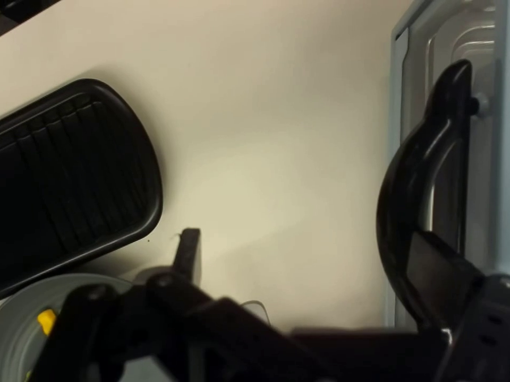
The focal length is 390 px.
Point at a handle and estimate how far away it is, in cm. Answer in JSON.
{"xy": [452, 105], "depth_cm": 16.4}
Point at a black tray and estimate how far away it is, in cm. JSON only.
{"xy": [34, 197], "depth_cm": 39.3}
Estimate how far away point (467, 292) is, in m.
0.122
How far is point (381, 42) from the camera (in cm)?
34.0
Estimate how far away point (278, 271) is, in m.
0.366
